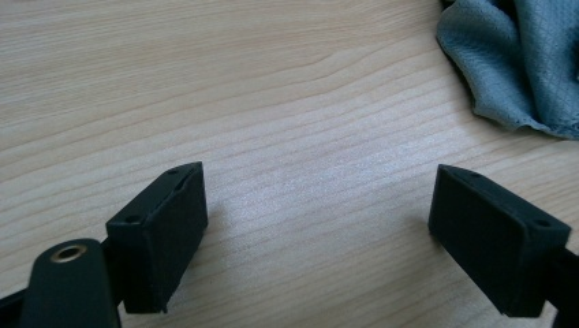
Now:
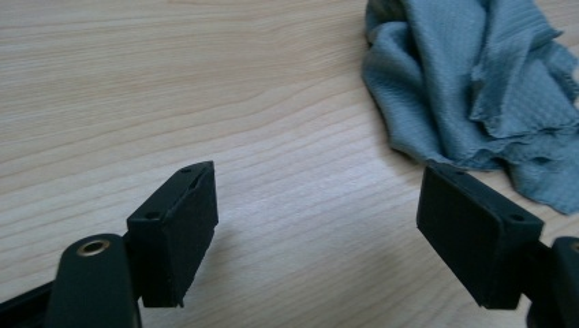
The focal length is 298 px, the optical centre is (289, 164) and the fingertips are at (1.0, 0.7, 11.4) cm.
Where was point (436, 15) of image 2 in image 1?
out of view
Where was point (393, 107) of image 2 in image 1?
[479, 69]
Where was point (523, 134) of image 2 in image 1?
out of view
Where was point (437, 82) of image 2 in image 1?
[538, 38]
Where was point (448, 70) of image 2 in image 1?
[552, 23]
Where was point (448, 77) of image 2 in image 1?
[552, 31]
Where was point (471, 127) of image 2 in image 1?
[576, 90]
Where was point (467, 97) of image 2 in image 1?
[574, 54]
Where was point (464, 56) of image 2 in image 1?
[572, 7]
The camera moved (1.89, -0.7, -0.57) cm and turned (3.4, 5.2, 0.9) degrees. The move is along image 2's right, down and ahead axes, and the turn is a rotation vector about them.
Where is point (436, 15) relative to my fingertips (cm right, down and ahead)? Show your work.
In image 1: out of view, so can't triangulate
Depth ≈ 13.7 cm
Right of the camera = (x − centre x) × depth ÷ focal length = (436 − 289) × 13.7 ÷ 298 = 6.8 cm
Down from the camera = (y − centre y) × depth ÷ focal length = (15 − 164) × 13.7 ÷ 298 = -6.8 cm
Offset = (right, down, depth) − fingertips = (6.8, -6.8, 13.7) − (1.0, 0.7, 11.4) = (5.8, -7.5, 2.3) cm
If I closed now, would that point be between the fingertips? no
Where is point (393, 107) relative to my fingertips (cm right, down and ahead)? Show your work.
In image 1: (479, 69)
Lens distortion: small
With the camera's turn undone = (479, 69) rotated by (-3.4, -5.2, -0.9) degrees = (439, 90)
Disparity in x = 439 − 393 = 46 px
Pixels from centre = 439 − 289 = 150 px
Depth = (focal length × move right − pixels from centre × move ahead) ÷ disparity = (298 × 1.89 − 150 × (-0.57)) ÷ 46 = (563.22 − (-85.5)) ÷ 46 = 648.72 ÷ 46 = 14.1 cm
Right of the camera = (x − centre x) × depth ÷ focal length = (393 − 289) × 14.1 ÷ 298 = 4.9 cm
Down from the camera = (y − centre y) × depth ÷ focal length = (107 − 164) × 14.1 ÷ 298 = -2.7 cm
Offset = (right, down, depth) − fingertips = (4.9, -2.7, 14.1) − (1.0, 0.7, 11.4) = (3.9, -3.4, 2.7) cm
If I closed now, would that point be between the fingertips? no
